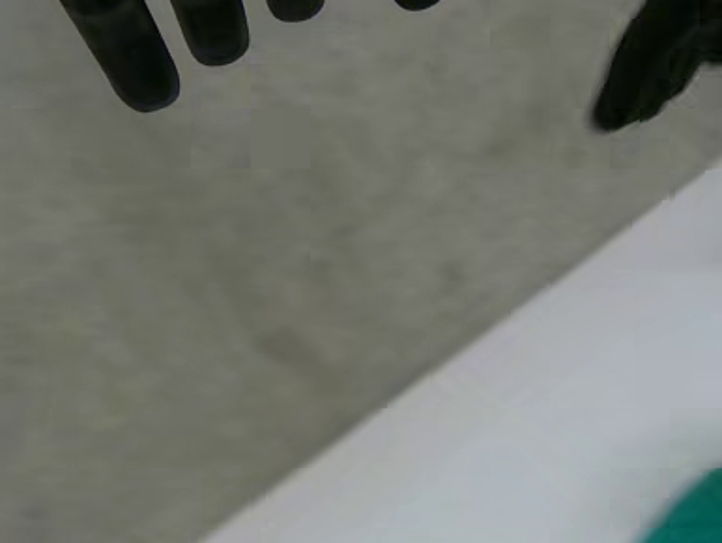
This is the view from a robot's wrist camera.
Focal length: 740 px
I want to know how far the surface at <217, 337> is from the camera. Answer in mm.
about 667 mm
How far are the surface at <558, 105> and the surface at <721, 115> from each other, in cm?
about 24.6 cm
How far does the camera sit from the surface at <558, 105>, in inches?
about 31.4 in
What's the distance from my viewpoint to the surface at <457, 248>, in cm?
about 75.0 cm
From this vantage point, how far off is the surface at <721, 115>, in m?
about 0.879 m
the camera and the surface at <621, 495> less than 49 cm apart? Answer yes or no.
yes
